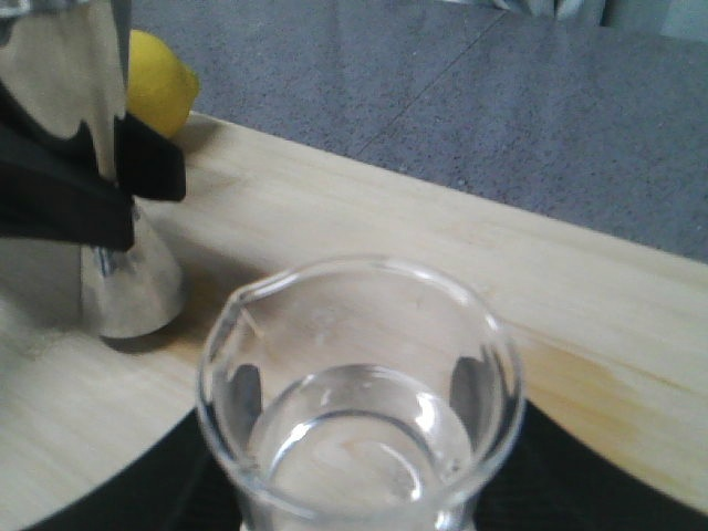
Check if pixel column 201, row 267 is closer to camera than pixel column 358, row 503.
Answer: no
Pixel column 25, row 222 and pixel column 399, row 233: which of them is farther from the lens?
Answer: pixel column 399, row 233
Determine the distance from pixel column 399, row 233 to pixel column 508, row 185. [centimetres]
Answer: about 10 cm
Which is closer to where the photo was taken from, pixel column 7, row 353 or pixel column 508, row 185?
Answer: pixel column 7, row 353
